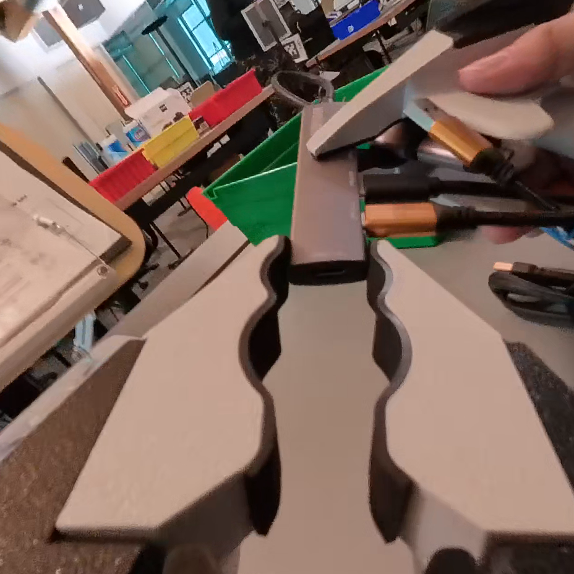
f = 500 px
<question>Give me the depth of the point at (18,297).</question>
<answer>~48.0 centimetres</answer>
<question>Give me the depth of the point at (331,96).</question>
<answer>~22.0 centimetres</answer>
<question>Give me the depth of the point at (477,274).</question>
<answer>~32.3 centimetres</answer>
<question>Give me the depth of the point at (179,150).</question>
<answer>~215.8 centimetres</answer>
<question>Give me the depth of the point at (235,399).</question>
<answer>~8.3 centimetres</answer>
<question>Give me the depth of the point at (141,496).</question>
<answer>~6.9 centimetres</answer>
